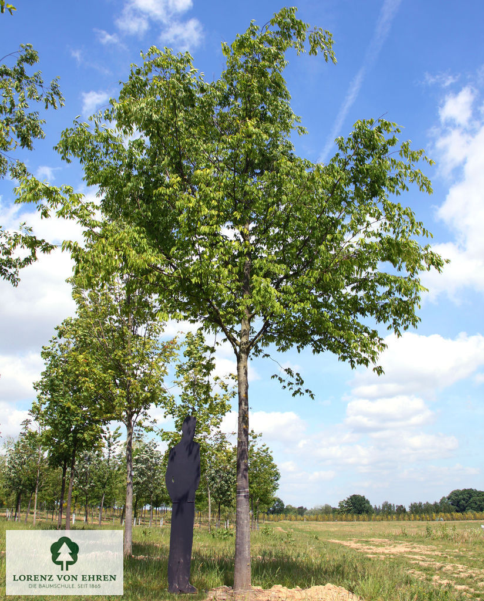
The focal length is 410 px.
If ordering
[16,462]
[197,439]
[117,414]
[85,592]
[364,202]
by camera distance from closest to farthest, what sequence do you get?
[85,592]
[364,202]
[117,414]
[197,439]
[16,462]

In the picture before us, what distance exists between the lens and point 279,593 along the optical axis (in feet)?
24.7

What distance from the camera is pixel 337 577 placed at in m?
9.41

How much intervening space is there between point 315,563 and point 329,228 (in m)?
9.35

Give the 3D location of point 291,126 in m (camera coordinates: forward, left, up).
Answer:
(11.23, -1.33, 4.73)

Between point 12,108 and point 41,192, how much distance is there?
234 inches

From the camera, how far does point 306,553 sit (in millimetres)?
14688

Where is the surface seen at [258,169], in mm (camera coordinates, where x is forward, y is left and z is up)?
(10984, -429, 3486)

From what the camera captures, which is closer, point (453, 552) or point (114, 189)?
point (114, 189)

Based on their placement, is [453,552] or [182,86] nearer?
[182,86]

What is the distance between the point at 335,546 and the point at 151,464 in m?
24.6

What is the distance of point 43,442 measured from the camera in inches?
798

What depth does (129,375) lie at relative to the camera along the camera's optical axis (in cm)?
1534

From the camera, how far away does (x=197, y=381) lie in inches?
784

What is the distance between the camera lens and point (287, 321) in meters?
9.14

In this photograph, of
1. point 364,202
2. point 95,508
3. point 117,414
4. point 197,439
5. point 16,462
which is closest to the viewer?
point 364,202

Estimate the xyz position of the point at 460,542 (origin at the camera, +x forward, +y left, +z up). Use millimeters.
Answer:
(26172, -13842, -15291)

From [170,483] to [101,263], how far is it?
15.5 feet

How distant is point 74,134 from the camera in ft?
31.1

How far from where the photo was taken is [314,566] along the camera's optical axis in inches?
428

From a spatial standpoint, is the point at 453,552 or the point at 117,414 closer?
the point at 117,414

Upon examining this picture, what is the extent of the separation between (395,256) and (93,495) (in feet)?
164

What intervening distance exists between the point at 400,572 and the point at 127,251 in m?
12.0
